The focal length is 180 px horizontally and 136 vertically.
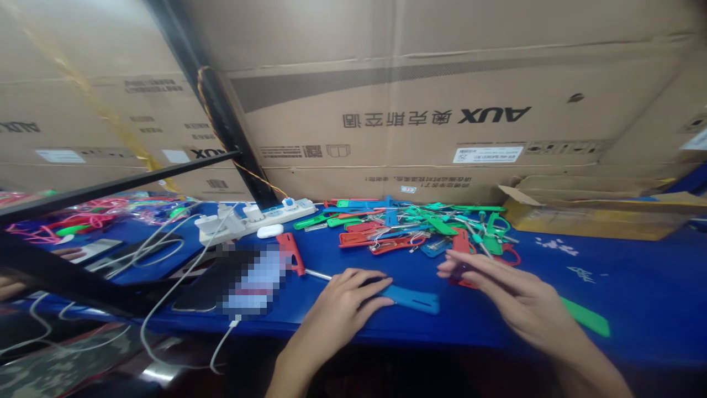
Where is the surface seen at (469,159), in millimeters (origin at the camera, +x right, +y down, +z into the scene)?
(272, -130, 438)

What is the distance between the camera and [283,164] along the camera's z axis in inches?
19.66

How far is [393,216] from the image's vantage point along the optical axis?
0.459 meters

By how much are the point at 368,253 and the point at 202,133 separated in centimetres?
57.3

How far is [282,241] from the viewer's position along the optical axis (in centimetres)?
39.8

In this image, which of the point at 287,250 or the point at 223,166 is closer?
the point at 287,250

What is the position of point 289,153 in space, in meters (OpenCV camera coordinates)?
(-0.187, -0.162, 0.471)

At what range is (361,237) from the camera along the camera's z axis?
15.94 inches

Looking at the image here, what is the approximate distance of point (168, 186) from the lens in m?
0.604

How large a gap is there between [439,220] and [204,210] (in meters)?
0.752

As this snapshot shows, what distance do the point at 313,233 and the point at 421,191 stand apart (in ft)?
1.134

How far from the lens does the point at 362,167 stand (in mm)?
482

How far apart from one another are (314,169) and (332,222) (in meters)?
0.201

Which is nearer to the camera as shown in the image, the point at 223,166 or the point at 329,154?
the point at 329,154

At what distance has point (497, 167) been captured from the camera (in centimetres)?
45.0

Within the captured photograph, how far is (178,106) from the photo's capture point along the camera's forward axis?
0.418 meters

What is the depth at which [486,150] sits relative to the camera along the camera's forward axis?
419 millimetres

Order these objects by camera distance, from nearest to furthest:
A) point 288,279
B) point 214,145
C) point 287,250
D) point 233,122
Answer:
point 288,279 < point 287,250 < point 233,122 < point 214,145

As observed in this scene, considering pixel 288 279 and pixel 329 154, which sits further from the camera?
pixel 329 154

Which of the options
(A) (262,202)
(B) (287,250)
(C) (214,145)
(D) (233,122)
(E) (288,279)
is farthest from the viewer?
(A) (262,202)

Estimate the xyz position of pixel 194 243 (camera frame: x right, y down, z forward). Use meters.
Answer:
(-0.412, 0.147, 0.445)

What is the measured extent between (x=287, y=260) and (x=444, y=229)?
34.1cm

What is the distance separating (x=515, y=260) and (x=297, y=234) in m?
0.478
